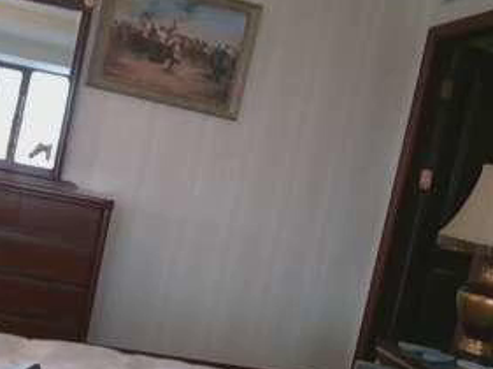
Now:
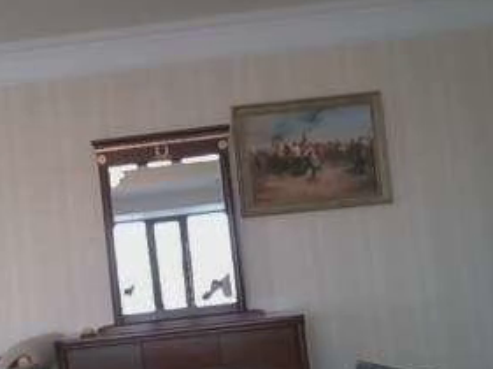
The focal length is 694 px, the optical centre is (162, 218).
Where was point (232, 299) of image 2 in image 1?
[49, 165]
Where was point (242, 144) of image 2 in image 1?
[110, 10]
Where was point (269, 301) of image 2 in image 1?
[85, 177]
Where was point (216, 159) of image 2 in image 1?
[78, 17]
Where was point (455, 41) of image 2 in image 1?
out of view
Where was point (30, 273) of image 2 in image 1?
out of view
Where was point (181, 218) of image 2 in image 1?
[25, 71]
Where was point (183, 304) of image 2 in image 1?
out of view
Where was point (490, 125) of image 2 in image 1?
[348, 79]
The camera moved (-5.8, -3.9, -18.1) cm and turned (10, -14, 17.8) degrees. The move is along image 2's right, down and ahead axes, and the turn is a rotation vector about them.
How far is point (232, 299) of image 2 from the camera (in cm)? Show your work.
Same point in image 1: (49, 165)
Lens distortion: small
Without the rotation = (49, 165) rotated by (-10, 14, -17.8) degrees = (225, 296)
Shift in x = 225 - 232 = -7 px, too small to triangulate
Depth by eye: about 366.2 cm
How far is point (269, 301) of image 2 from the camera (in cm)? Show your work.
Same point in image 1: (85, 177)
Lens distortion: small
Without the rotation = (85, 177) rotated by (-10, 14, -17.8) degrees = (263, 297)
Shift in x = 263 - 269 = -6 px, too small to triangulate
Depth by eye: about 368.1 cm
